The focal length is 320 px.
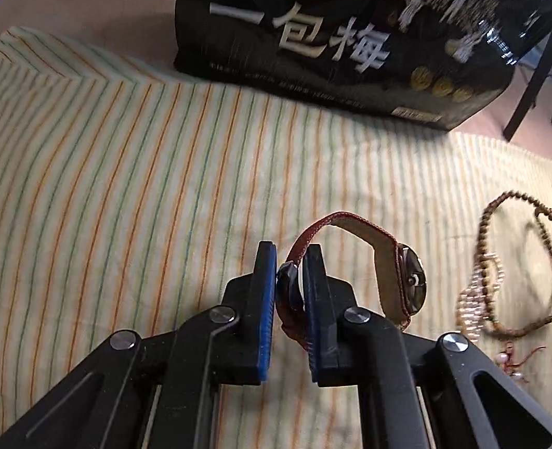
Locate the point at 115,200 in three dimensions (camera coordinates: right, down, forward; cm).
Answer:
(-7.9, -0.9, 14.4)

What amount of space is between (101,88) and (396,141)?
0.201 m

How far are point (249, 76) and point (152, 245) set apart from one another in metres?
0.117

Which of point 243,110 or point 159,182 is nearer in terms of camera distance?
point 159,182

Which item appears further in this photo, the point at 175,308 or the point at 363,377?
the point at 175,308

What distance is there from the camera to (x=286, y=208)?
0.171 m

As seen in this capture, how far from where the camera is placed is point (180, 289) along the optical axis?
5.61 inches

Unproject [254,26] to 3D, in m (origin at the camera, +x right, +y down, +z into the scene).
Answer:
(-0.012, -0.105, 0.148)

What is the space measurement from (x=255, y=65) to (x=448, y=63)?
127 mm

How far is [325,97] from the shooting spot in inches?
7.67

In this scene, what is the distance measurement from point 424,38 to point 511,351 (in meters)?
0.235

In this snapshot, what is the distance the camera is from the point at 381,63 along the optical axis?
0.558 ft

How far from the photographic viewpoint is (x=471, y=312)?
7.24 inches

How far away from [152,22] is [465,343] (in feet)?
0.828

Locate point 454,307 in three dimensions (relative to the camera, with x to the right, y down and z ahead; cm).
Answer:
(11.4, 5.9, 18.3)

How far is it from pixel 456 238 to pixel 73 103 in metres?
0.263

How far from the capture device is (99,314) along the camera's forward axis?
0.127 metres

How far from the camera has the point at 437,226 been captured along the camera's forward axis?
0.656 feet

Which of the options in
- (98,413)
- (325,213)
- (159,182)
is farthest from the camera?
(325,213)

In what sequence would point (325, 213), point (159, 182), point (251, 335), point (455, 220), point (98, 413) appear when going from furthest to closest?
1. point (455, 220)
2. point (325, 213)
3. point (159, 182)
4. point (251, 335)
5. point (98, 413)

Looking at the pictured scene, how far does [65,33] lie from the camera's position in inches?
6.35

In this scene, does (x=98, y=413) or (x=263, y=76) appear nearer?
(x=98, y=413)

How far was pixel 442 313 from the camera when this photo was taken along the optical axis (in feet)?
0.585
